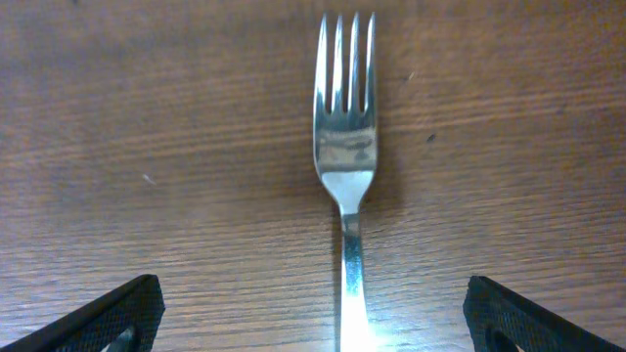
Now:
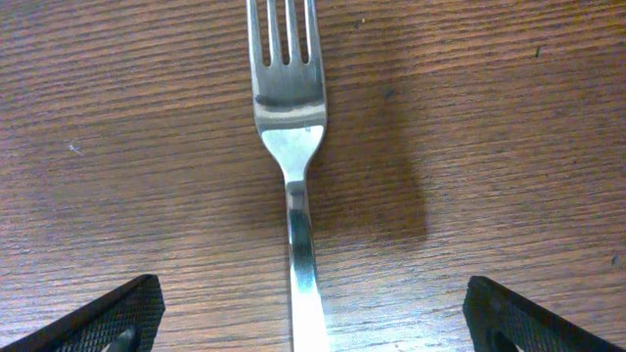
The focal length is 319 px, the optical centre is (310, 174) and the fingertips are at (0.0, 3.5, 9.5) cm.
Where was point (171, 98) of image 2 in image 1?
[238, 136]
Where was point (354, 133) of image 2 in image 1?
[400, 174]
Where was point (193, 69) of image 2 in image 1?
[259, 112]
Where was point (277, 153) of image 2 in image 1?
[334, 190]
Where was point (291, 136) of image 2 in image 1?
[346, 176]
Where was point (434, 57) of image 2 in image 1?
[472, 110]
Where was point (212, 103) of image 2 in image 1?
[275, 142]
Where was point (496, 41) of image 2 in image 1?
[525, 99]
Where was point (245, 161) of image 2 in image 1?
[302, 196]
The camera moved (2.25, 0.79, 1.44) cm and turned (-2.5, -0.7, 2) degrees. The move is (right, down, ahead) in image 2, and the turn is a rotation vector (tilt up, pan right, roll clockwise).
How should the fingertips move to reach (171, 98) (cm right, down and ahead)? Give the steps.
Same point in image 1: (238, 136)
Lens distortion: small
Corrected for the turn = (238, 136) rotated by (2.5, 0.7, -2) degrees = (240, 124)
Disparity in x = 240 − 171 = 69 px
Pixels from centre = 240 − 310 = -70 px
Depth = (focal length × move right − pixels from centre × move ahead) ÷ disparity = (319 × 2.25 − (-70) × 1.44) ÷ 69 = (717.75 − (-100.8)) ÷ 69 = 818.55 ÷ 69 = 11.9 cm
Right of the camera = (x − centre x) × depth ÷ focal length = (171 − 310) × 11.9 ÷ 319 = -5.2 cm
Down from the camera = (y − centre y) × depth ÷ focal length = (98 − 174) × 11.9 ÷ 319 = -2.8 cm
Offset = (right, down, depth) − fingertips = (-5.2, -2.8, 11.9) − (0.0, 3.5, 9.5) = (-5.2, -6.3, 2.4) cm
Between the fingers? no
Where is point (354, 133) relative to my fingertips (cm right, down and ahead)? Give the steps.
Same point in image 1: (400, 174)
Lens distortion: small
Corrected for the turn = (400, 174) rotated by (2.5, 0.7, -2) degrees = (404, 157)
Disparity in x = 404 − 354 = 50 px
Pixels from centre = 404 − 310 = 94 px
Depth = (focal length × move right − pixels from centre × move ahead) ÷ disparity = (319 × 2.25 − 94 × 1.44) ÷ 50 = (717.75 − 135.36) ÷ 50 = 582.39 ÷ 50 = 11.6 cm
Right of the camera = (x − centre x) × depth ÷ focal length = (354 − 310) × 11.6 ÷ 319 = 1.6 cm
Down from the camera = (y − centre y) × depth ÷ focal length = (133 − 174) × 11.6 ÷ 319 = -1.5 cm
Offset = (right, down, depth) − fingertips = (1.6, -1.5, 11.6) − (0.0, 3.5, 9.5) = (1.6, -5.0, 2.1) cm
Between the fingers? no
